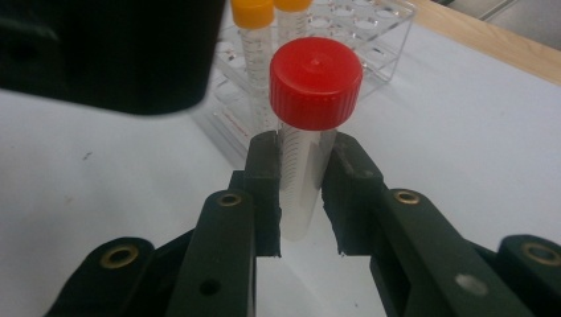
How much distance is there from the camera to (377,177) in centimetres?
7.6

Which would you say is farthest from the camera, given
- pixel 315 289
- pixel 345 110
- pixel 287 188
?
pixel 315 289

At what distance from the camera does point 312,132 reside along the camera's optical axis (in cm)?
6.6

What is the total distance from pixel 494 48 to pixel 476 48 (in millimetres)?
20

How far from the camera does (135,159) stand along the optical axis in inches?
9.22

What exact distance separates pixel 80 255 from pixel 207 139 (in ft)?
0.396

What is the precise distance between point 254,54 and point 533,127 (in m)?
0.245

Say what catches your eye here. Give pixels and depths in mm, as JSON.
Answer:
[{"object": "red-capped tube", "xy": [304, 159], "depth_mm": 78}, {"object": "white table", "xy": [462, 132], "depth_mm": 240}]

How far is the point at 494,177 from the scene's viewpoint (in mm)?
214

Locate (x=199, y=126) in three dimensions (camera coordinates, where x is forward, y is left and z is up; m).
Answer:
(0.253, 0.071, 0.028)

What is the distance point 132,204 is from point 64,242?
0.159ft

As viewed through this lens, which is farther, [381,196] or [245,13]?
[245,13]

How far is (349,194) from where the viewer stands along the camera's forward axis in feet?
0.252

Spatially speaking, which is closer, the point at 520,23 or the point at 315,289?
the point at 315,289

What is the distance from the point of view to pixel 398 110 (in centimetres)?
25.7

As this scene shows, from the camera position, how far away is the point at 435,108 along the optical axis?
257 millimetres

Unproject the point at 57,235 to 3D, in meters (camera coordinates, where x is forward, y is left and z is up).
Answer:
(0.198, 0.154, -0.054)

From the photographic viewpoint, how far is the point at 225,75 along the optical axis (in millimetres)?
185
